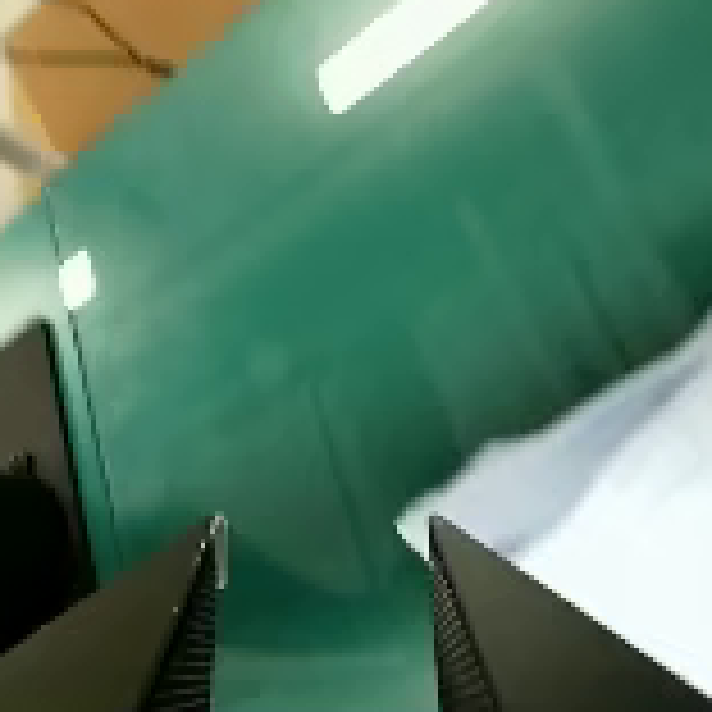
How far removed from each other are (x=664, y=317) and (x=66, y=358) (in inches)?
13.34

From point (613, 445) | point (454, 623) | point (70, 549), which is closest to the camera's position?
point (454, 623)

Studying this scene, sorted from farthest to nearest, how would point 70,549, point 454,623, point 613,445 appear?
point 70,549
point 613,445
point 454,623

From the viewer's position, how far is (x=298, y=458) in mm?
461

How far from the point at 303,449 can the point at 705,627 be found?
0.608ft

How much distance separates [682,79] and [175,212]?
26.8cm

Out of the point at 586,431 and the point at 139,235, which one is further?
the point at 139,235

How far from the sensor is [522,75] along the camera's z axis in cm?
44.9

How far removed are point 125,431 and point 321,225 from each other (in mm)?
150

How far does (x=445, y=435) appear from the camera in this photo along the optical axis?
16.60 inches

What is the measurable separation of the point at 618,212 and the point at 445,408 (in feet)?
0.33

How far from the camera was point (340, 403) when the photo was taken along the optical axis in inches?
18.01

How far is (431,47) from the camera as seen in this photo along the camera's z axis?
48.4 cm

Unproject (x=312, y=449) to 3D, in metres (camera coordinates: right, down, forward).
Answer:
(-0.019, 0.041, 0.459)

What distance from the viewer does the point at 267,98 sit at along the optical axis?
1.767 feet

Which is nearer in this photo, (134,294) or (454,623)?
(454,623)

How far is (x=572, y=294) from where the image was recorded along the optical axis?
406 millimetres

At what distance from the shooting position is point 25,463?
56.8 centimetres

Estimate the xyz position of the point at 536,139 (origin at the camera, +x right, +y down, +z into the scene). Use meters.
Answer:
(0.073, -0.088, 0.436)

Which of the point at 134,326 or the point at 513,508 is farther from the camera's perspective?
the point at 134,326

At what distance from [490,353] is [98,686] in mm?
325

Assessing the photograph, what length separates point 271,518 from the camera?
0.46m

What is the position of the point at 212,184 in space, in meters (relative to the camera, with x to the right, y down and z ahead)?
(-0.076, -0.090, 0.548)
